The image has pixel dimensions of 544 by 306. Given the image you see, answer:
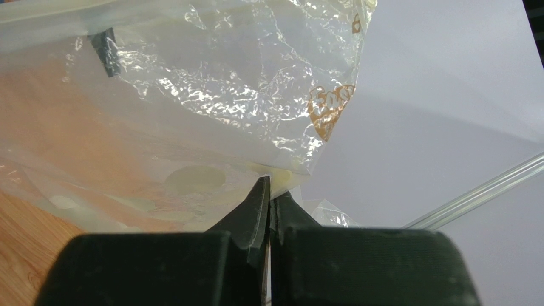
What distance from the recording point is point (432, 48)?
65.0 centimetres

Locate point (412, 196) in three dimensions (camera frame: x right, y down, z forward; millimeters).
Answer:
(423, 132, 803)

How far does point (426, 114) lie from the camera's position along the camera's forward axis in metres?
0.710

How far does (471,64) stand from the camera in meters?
0.669

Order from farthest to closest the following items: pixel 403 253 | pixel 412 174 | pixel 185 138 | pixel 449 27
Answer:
pixel 412 174 → pixel 449 27 → pixel 185 138 → pixel 403 253

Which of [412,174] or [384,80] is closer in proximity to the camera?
[384,80]

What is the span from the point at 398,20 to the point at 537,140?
540 millimetres

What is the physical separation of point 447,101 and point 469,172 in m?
0.241

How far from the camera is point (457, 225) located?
2.810ft

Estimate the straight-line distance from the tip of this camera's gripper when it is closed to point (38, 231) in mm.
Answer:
358

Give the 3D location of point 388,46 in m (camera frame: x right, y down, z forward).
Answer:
(0.283, -0.250, 0.641)

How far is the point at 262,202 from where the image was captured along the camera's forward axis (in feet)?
0.351

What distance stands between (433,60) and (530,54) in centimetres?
23.8

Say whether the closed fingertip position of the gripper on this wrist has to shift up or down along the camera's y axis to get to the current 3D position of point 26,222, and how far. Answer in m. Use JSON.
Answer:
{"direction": "down", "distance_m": 0.070}

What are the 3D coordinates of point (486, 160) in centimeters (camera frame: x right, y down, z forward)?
(62.1, 2.4, 77.2)

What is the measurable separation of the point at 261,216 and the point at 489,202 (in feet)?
3.293

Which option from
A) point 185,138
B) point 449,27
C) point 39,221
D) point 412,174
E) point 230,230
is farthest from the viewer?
point 412,174

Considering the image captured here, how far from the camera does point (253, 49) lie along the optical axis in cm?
13.5

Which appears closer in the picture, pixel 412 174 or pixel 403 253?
pixel 403 253

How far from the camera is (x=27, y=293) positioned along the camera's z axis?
0.977ft

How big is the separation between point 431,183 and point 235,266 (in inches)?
34.89

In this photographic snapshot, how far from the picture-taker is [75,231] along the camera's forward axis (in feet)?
1.283

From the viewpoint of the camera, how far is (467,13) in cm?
62.7

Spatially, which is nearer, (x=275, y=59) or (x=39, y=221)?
(x=275, y=59)

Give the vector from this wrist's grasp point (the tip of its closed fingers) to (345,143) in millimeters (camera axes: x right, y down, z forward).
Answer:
(205, -39, 579)

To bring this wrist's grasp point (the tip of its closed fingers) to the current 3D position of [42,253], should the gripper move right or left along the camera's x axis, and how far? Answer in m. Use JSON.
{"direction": "left", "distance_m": 0.277}

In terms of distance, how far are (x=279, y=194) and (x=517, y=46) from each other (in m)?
0.852
